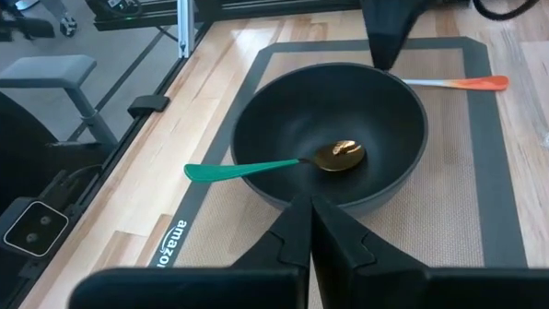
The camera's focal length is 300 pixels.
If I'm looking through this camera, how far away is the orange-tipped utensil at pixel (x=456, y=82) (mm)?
320 millimeters
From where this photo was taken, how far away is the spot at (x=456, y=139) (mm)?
278 millimeters
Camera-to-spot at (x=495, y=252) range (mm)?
214 millimeters
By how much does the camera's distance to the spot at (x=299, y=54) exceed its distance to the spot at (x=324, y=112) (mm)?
127 millimeters
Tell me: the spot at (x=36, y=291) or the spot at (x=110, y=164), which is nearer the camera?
The spot at (x=36, y=291)
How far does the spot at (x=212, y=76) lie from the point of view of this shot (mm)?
441 millimeters
